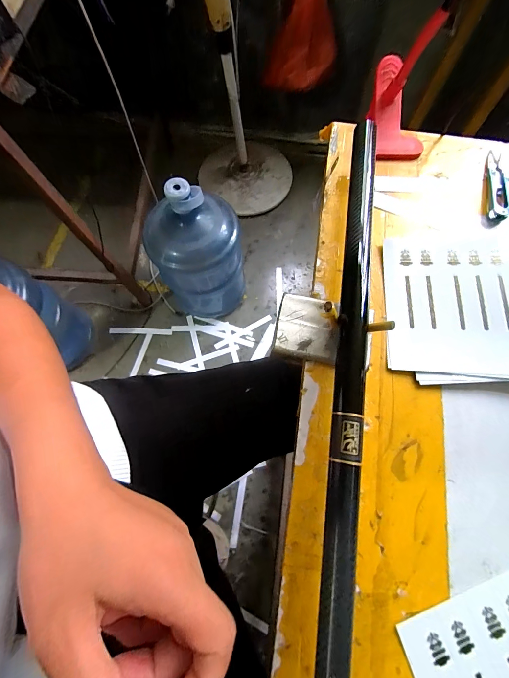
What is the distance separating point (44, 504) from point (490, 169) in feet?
1.58

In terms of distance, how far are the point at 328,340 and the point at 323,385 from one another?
0.04 metres

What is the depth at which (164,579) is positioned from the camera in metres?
0.14

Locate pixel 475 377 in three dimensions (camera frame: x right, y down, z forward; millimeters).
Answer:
(179, 31, 229)

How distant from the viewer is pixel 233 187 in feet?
3.72

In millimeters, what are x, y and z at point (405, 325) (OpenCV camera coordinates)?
(133, -13, 251)

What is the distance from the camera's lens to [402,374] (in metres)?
0.24

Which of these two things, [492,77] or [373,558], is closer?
[373,558]

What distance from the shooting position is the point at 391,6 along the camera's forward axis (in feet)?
2.83

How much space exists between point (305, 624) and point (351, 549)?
0.07 meters

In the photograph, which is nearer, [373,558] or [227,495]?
[373,558]

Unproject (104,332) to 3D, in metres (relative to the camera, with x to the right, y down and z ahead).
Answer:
(-0.531, -0.027, 1.015)

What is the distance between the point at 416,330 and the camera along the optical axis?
24.8 cm

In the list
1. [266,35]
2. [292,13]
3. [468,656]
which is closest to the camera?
[468,656]

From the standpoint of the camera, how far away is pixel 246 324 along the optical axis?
39.89 inches

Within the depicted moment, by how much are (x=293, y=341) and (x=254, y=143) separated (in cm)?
127.7

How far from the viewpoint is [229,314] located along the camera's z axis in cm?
102.7

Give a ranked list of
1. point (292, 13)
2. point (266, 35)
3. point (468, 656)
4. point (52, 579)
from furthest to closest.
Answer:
point (266, 35) → point (292, 13) → point (468, 656) → point (52, 579)

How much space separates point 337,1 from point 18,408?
132.7 centimetres

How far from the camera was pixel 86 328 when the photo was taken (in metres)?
1.00

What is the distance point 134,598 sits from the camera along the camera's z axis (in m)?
0.13

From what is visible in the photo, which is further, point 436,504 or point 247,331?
point 247,331

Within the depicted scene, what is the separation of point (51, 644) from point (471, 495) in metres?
0.26
